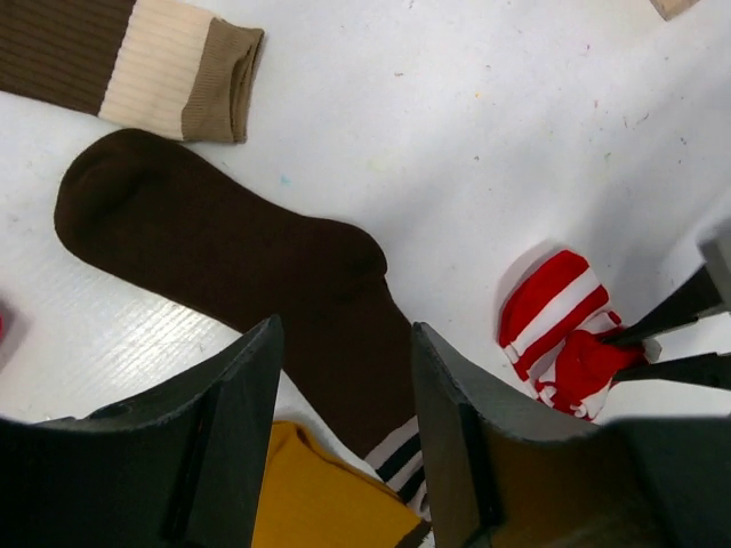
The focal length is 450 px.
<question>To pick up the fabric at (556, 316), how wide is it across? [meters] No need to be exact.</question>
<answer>0.08m</answer>
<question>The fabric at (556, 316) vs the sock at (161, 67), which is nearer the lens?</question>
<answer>The sock</answer>
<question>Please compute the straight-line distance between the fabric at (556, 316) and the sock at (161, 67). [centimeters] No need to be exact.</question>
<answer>29cm</answer>
